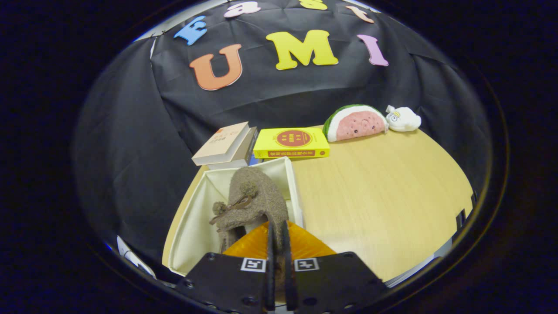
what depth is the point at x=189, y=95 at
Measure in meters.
0.639
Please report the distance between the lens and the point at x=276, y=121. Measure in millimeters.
799
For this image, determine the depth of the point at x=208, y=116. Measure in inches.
29.4
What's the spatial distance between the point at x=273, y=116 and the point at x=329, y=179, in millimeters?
555
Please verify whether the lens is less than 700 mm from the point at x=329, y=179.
Yes.
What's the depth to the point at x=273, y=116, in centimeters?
78.0
